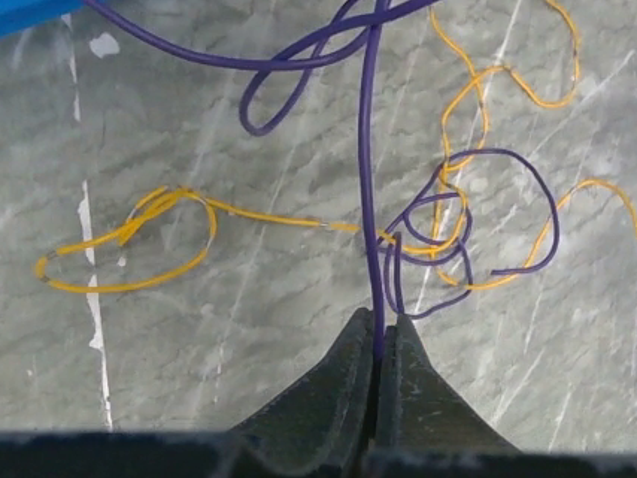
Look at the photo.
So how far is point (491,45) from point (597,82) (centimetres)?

7.3

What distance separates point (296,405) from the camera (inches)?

3.6

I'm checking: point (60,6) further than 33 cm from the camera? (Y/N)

N

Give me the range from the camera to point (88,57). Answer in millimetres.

185

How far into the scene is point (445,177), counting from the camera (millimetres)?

257

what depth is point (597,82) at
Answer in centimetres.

29.3

